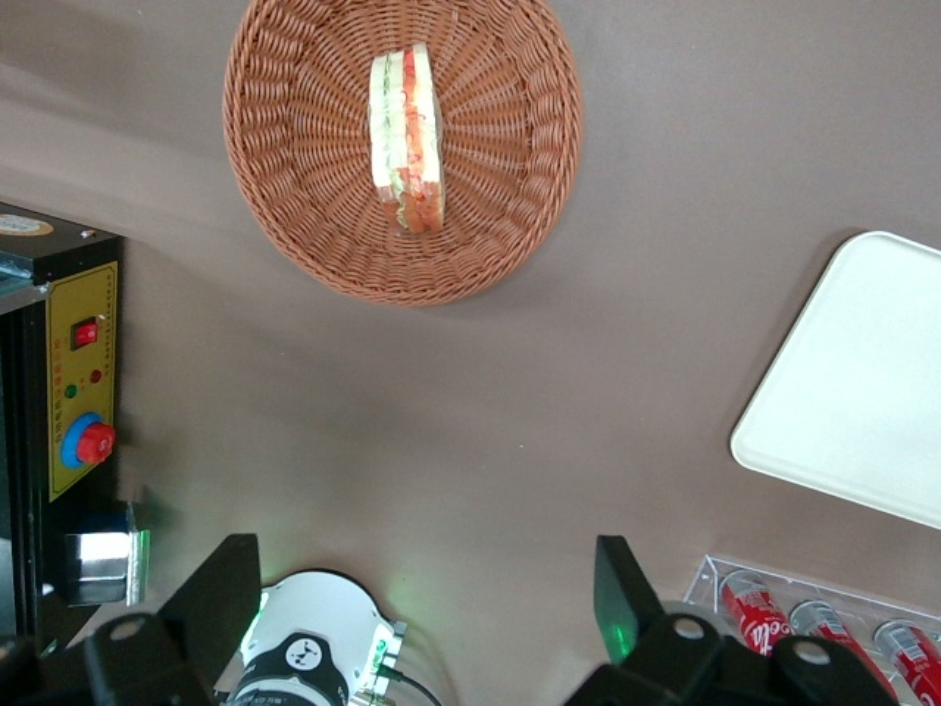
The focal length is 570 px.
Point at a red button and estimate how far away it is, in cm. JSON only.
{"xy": [96, 443], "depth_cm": 57.4}
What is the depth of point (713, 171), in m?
0.512
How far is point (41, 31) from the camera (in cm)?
50.3
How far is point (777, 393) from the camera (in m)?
0.587
